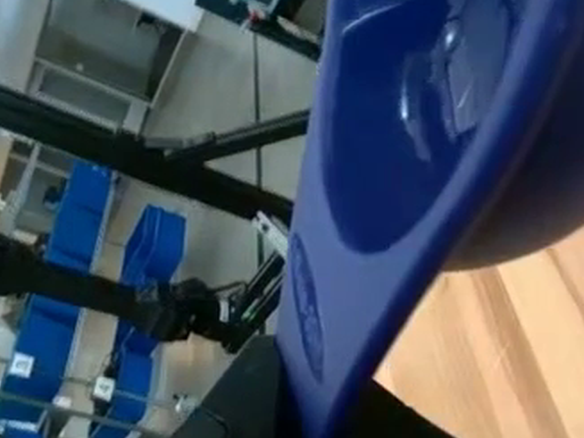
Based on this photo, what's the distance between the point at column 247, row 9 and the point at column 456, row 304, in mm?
Approx. 2394 mm.
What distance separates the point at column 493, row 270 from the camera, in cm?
Approx. 48.4 cm.
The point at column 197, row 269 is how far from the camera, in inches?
Approx. 151.4 in.
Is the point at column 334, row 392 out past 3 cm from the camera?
Yes.
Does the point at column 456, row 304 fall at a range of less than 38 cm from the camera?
No.
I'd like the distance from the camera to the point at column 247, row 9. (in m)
Approx. 2.655 m.
